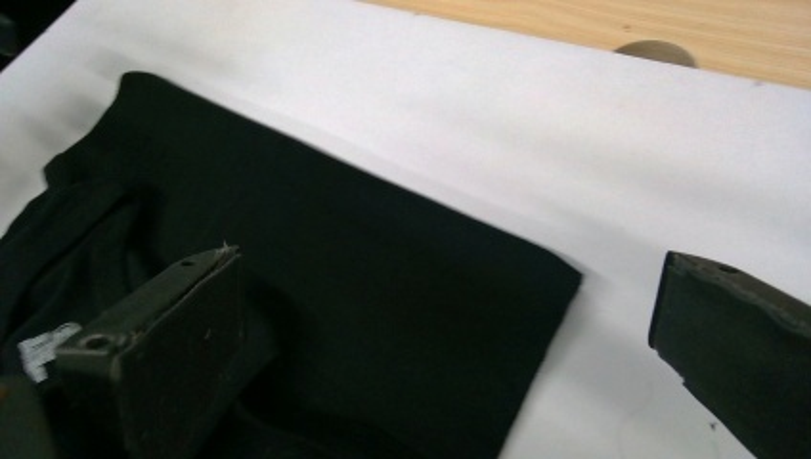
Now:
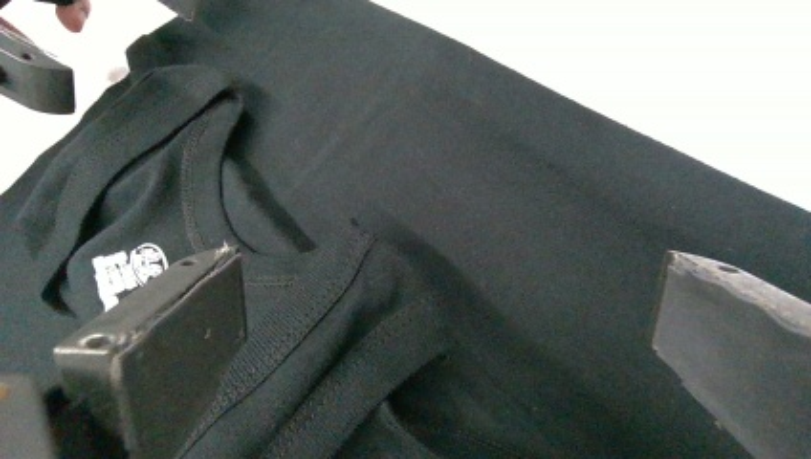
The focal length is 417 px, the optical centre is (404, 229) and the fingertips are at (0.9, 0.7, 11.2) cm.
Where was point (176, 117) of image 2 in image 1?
[85, 223]
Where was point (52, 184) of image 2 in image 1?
out of view
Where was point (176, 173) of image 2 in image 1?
[88, 265]
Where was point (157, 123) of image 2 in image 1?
[69, 229]
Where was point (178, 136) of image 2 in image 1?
[88, 238]
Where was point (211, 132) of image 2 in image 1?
[114, 230]
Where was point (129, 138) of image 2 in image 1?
[45, 245]
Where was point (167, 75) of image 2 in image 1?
[75, 191]
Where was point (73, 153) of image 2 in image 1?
[0, 264]
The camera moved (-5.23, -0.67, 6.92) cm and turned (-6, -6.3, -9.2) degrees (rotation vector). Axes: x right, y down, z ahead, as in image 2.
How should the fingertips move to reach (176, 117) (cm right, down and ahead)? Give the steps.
Match in image 1: (85, 223)
Lens distortion: small, but there's too little parallax to triangulate reliably
Depth ≈ 20.2 cm
Right of the camera = (x - centre x) * depth / focal length = (176 - 404) * 20.2 / 417 = -11.0 cm
Down from the camera = (y - centre y) * depth / focal length = (117 - 229) * 20.2 / 417 = -5.4 cm
From the fingertips = (right, down, depth) - fingertips = (-11.0, -5.4, 20.2) - (0.9, 0.7, 11.2) = (-11.9, -6.1, 9.0) cm
Between the fingers? no
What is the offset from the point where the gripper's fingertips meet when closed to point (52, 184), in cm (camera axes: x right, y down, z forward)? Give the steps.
Match in image 1: out of view, so can't triangulate
Depth ≈ 19.8 cm
Right of the camera ≈ -16.9 cm
Down from the camera ≈ -2.2 cm
From the fingertips = (right, down, depth) - fingertips = (-16.9, -2.2, 19.8) - (0.9, 0.7, 11.2) = (-17.8, -2.9, 8.6) cm
Between the fingers? no
